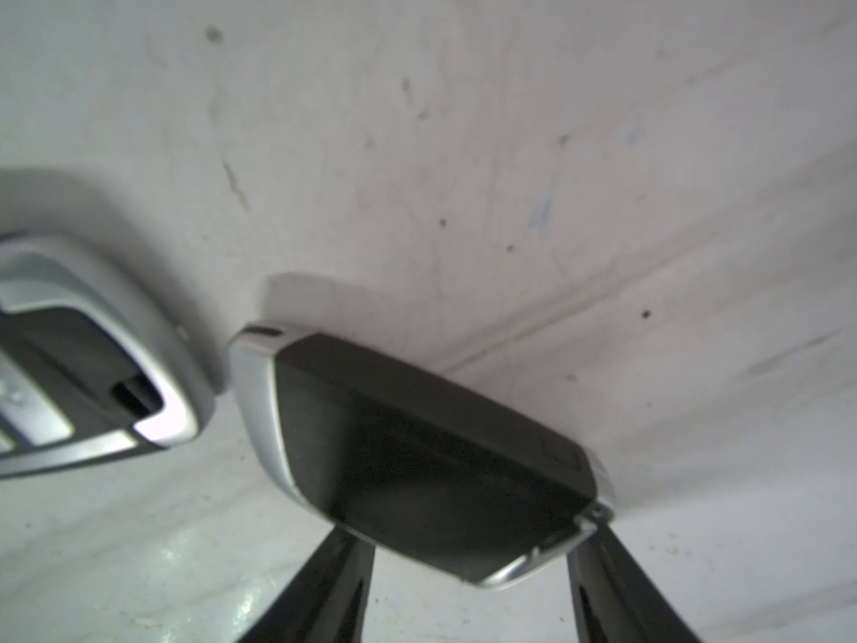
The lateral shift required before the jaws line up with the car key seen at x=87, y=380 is 63 millimetres to the left.
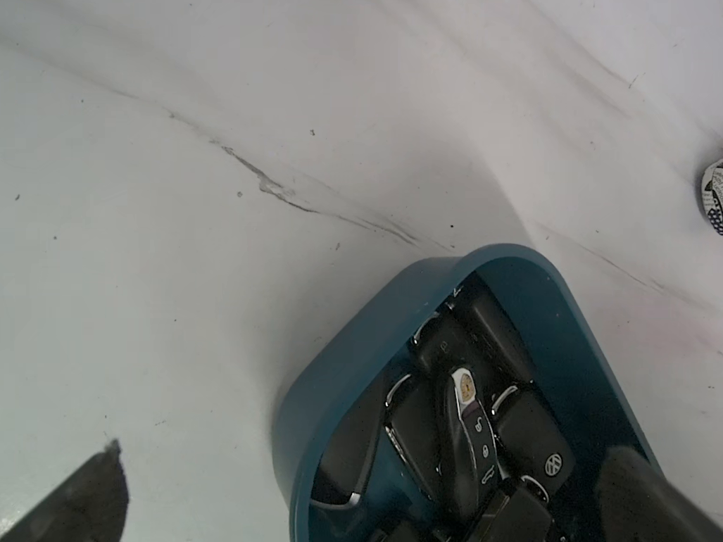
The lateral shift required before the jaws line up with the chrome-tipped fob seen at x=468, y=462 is 57 millimetres to the right.
